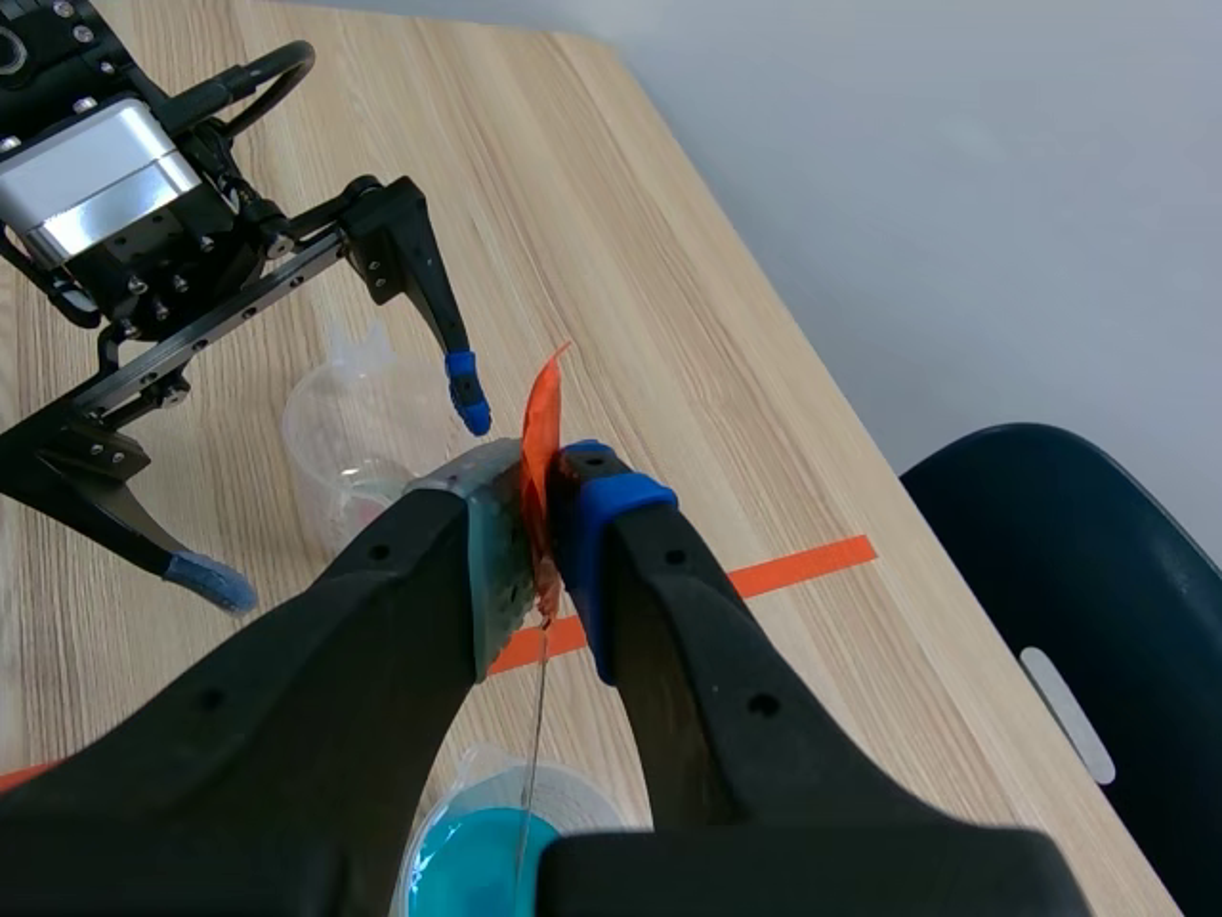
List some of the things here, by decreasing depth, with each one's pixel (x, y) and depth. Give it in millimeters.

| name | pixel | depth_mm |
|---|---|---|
| dark blue chair | [1068, 556] | 572 |
| orange tape | [751, 581] | 494 |
| clear plastic cup | [363, 423] | 472 |
| clear plastic cup | [487, 778] | 371 |
| cup with blue liquid | [461, 860] | 343 |

